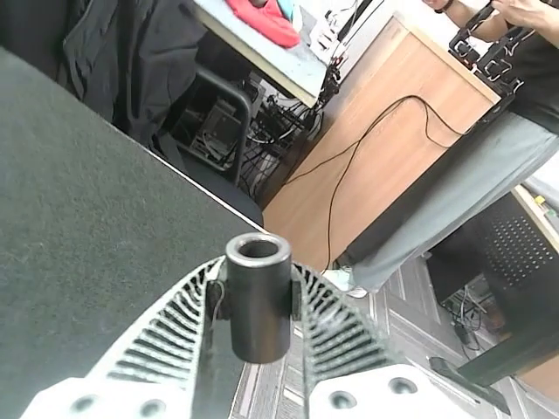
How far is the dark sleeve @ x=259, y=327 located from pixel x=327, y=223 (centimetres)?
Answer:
The estimated distance from pixel x=327, y=223 to the dark sleeve @ x=259, y=327 is 139.8 centimetres.
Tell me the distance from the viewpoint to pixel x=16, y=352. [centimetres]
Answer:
Along the camera's viewing axis, pixel x=16, y=352 is 20.2 centimetres out.
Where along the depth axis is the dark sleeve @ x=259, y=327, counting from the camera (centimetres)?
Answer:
The dark sleeve @ x=259, y=327 appears at a camera distance of 12.1 centimetres.
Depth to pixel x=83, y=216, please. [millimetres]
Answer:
In camera coordinates, pixel x=83, y=216 has a depth of 278 millimetres.
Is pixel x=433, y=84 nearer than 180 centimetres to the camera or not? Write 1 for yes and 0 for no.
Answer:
1
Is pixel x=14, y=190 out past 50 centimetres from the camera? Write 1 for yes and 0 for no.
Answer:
0
